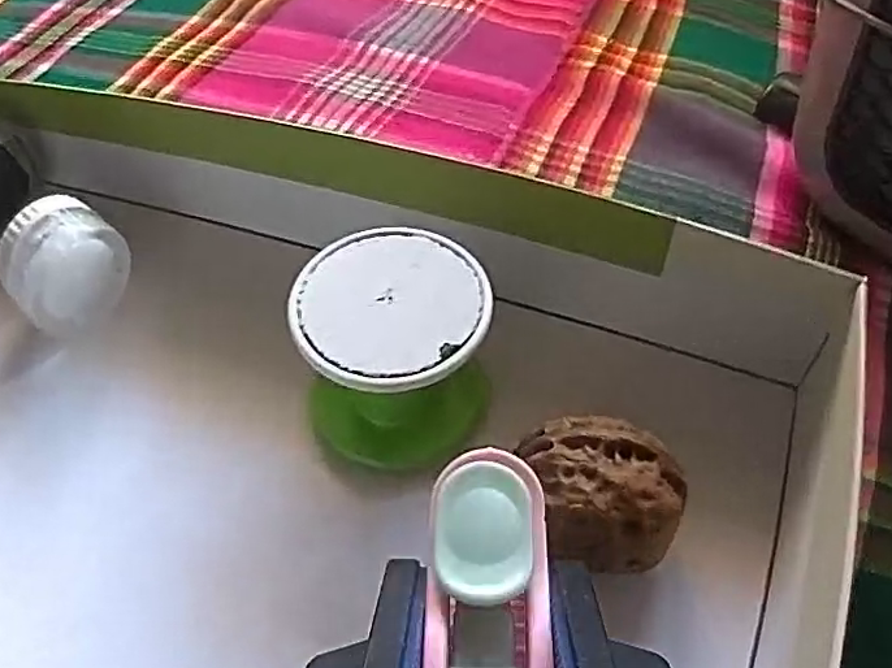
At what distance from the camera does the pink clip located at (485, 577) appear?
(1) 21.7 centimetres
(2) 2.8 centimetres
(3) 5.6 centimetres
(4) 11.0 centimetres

(4)

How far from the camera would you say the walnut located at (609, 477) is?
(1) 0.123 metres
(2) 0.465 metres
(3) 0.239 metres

(1)

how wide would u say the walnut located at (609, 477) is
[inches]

0.9 inches

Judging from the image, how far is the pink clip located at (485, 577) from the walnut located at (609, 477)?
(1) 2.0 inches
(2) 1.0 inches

(2)

